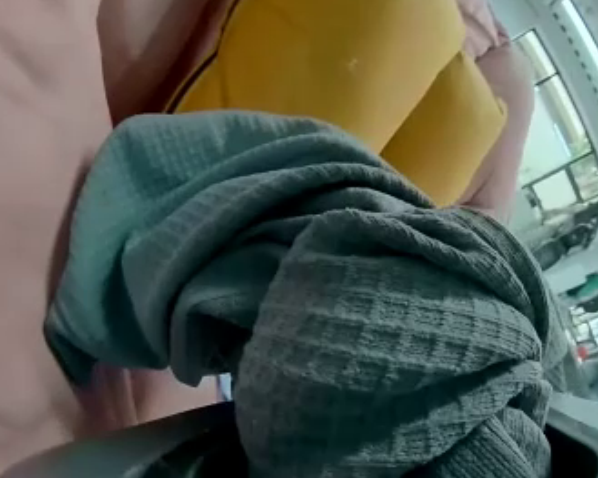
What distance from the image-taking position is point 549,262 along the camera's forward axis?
195.7 cm

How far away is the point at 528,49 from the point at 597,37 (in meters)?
1.82

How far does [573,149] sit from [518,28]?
8.114ft

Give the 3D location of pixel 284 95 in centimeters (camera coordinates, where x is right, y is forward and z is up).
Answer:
(-1.3, 17.9, 9.4)

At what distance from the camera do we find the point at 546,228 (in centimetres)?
204.8

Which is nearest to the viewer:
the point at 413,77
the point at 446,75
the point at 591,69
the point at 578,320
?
the point at 413,77

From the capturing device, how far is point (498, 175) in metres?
0.37

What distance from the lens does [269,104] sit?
0.18 m

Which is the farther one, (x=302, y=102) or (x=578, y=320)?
(x=578, y=320)

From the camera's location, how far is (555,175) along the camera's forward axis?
364.6cm

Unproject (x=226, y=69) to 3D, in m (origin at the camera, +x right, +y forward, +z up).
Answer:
(-0.052, 0.174, 0.109)

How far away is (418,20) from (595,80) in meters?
5.61

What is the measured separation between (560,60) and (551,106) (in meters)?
0.85

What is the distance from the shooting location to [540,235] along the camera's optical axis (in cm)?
204.1

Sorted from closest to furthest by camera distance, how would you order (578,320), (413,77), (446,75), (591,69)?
(413,77) < (446,75) < (591,69) < (578,320)

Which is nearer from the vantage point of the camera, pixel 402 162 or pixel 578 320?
pixel 402 162

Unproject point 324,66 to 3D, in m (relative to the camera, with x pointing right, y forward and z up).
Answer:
(0.011, 0.171, 0.115)

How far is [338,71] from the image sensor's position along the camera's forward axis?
0.571ft

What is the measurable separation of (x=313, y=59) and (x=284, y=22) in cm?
3.0

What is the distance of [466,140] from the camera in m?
0.27

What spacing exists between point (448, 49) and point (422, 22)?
1.91 inches

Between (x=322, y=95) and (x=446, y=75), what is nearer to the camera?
(x=322, y=95)

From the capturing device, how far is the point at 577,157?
3.34 meters
